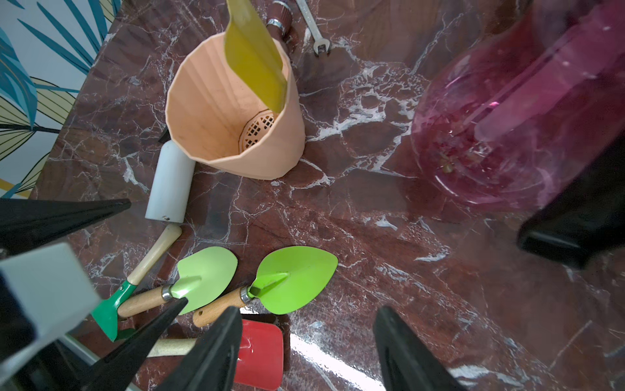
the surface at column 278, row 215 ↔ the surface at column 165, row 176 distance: 6.6 inches
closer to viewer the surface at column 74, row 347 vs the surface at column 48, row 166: the surface at column 74, row 347
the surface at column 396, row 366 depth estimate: 3.0 inches
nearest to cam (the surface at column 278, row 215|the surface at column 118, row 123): the surface at column 278, row 215
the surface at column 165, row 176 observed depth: 12.2 inches
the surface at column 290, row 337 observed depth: 10.8 inches
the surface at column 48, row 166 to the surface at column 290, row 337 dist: 22.3 inches
